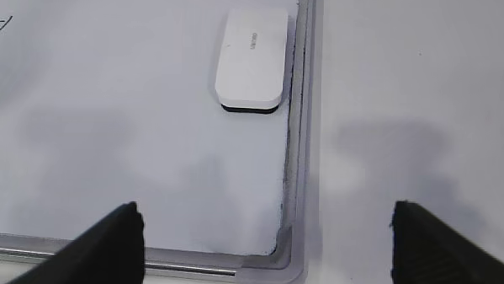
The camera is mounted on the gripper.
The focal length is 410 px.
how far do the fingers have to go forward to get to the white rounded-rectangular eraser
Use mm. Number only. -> 262
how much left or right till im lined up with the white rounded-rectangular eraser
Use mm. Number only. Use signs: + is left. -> 11
